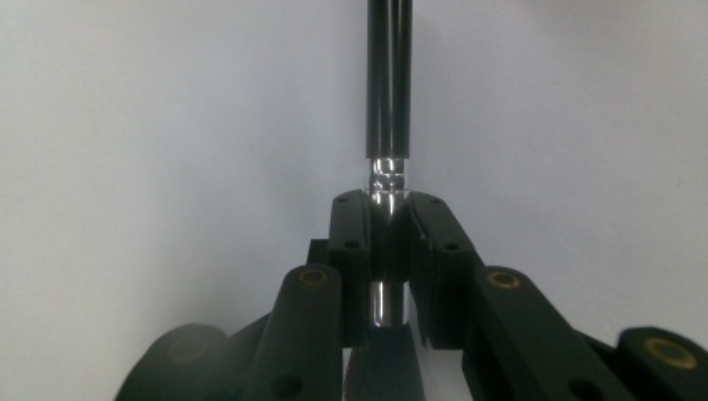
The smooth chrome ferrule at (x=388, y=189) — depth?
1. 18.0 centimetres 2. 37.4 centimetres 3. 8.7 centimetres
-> 3
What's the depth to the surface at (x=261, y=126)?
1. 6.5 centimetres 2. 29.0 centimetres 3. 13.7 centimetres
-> 3
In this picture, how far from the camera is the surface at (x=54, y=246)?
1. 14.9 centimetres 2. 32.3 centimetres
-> 1
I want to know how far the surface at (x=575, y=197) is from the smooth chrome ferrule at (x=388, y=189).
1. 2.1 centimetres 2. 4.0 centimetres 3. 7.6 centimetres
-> 3
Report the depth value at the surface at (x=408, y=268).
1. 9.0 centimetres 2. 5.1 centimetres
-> 1
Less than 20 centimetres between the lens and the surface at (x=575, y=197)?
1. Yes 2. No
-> 1
